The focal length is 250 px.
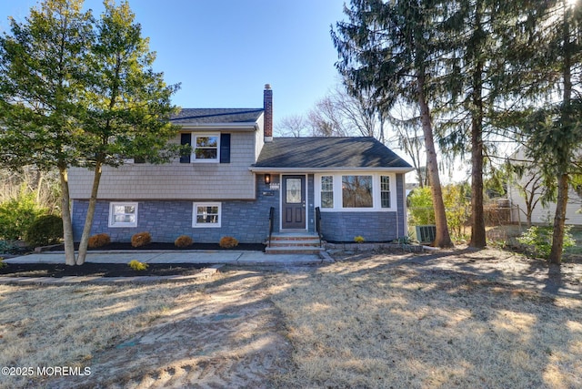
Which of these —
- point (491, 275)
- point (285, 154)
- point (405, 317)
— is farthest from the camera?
point (285, 154)

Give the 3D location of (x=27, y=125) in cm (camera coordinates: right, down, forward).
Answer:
(-552, -145, 530)

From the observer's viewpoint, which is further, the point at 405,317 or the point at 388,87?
the point at 388,87

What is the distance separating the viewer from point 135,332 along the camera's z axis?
124 inches

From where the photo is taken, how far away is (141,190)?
9398mm

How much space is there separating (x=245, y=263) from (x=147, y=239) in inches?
180

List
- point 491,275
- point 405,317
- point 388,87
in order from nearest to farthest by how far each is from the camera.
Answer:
point 405,317 → point 491,275 → point 388,87

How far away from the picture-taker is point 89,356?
259cm

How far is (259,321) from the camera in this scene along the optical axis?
345cm

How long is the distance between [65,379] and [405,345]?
10.9 feet

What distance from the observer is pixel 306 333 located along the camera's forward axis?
121 inches

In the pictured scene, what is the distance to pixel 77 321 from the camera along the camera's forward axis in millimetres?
3459

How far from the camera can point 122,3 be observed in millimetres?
6145

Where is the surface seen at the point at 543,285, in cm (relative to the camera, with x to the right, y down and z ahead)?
(523, 188, 523)

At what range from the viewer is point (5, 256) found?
7.72 metres

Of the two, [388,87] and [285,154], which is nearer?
[388,87]

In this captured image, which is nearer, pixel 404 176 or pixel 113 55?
pixel 113 55

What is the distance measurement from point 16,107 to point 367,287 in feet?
26.4

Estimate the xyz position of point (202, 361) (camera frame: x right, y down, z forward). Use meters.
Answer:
(-0.87, 1.64, 2.48)

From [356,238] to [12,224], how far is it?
12.5 m

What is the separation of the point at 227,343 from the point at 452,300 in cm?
379

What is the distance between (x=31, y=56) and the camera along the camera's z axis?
553 centimetres

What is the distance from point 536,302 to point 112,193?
12.1m
